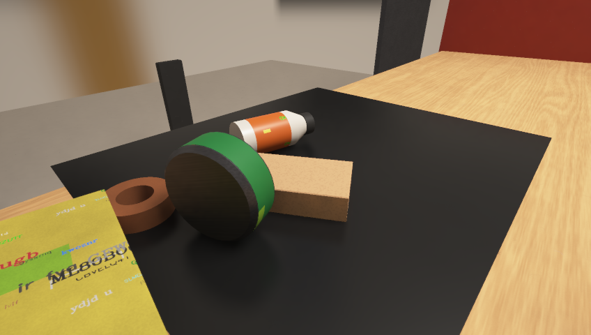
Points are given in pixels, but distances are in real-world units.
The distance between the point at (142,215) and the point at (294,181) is 13.3 cm.
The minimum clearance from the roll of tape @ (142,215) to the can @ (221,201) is 2.0 cm.
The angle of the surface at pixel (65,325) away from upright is 90 deg.
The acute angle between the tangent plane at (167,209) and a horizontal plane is 90 deg.
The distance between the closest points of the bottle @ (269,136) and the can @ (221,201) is 8.9 cm.
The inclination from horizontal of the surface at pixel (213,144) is 9 deg.
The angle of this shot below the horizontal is 29 deg.
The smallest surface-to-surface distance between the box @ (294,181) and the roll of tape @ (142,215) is 5.2 cm.
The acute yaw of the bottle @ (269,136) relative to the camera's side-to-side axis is 34 deg.
